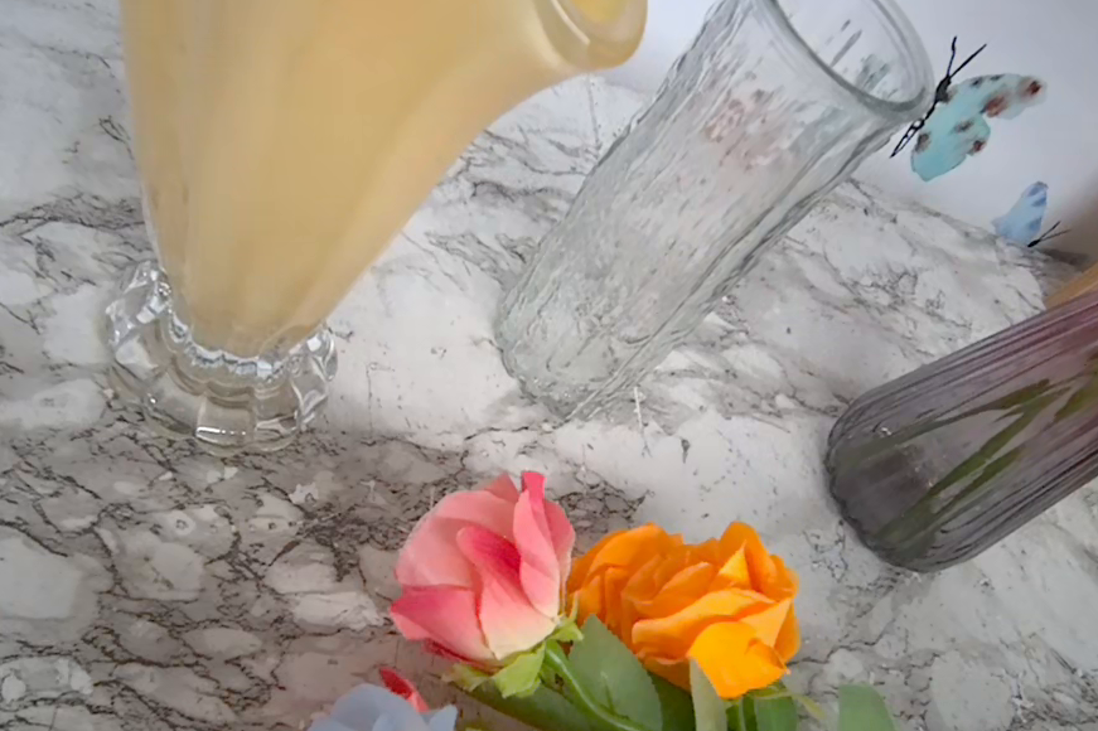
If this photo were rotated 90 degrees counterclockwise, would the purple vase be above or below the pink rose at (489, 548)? above
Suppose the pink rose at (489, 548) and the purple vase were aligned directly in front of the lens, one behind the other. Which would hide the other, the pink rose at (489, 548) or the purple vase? the pink rose
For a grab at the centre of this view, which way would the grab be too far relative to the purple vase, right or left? left
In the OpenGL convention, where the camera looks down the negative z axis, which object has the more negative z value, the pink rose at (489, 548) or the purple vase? the purple vase
